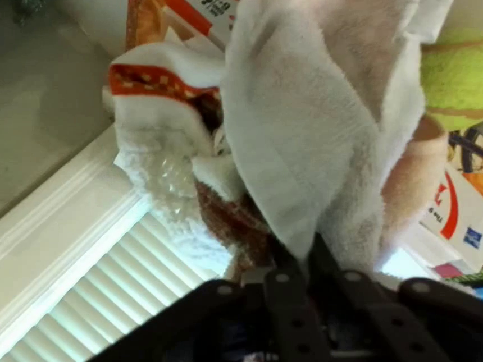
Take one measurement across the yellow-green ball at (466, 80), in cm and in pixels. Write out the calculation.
Real span ≈ 5.6 cm
Endpoints: (460, 31), (472, 125)
Span in pixels = √((472 − 460)² + (125 − 31)²) = 95 px
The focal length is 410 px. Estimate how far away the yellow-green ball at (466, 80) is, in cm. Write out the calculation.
Depth = focal length × real span ÷ span in pixels = 410 × 5.6 ÷ 95 = 24.2 cm
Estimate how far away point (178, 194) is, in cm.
28.8
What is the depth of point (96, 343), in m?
0.49
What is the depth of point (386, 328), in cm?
9.6
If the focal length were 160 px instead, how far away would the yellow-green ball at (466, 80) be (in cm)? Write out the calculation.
Depth = focal length × real span ÷ span in pixels = 160 × 5.6 ÷ 95 = 9.4 cm
